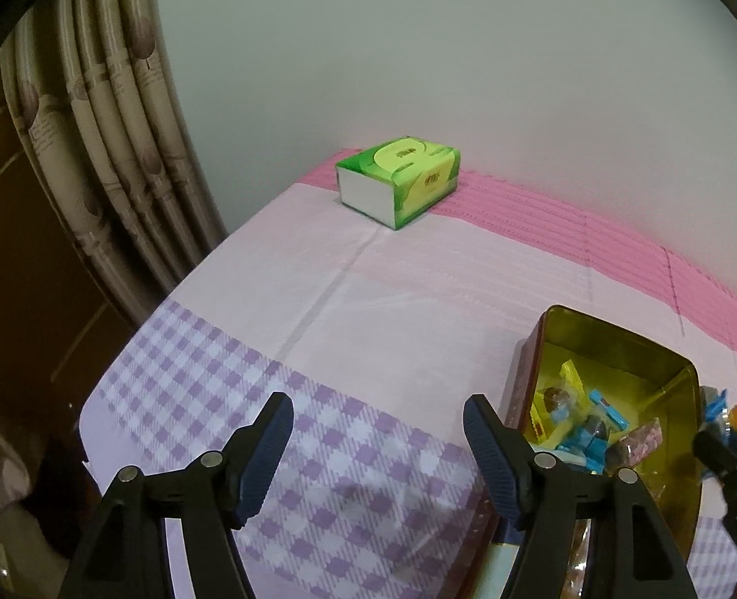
Operator: Seen from the camera, which is farther off, the point at [116, 261] or the point at [350, 178]? Tell me briefly.
Robot: That's the point at [116, 261].
Operator: I want to know how far the point at [571, 453] is from the camera. Report lengths in inches. Tell me briefly.
Robot: Its depth is about 6 inches.
Operator: what's the real distance the point at [571, 453] to the point at [370, 531]
Report lengths in inches. Tell me briefly.
Robot: I'd say 5 inches.
Operator: What's the as-the-crow-flies distance from the point at [116, 261] to the point at [311, 523]? Report lengths in inches. Tell me briefly.
Robot: Somewhere around 32 inches.
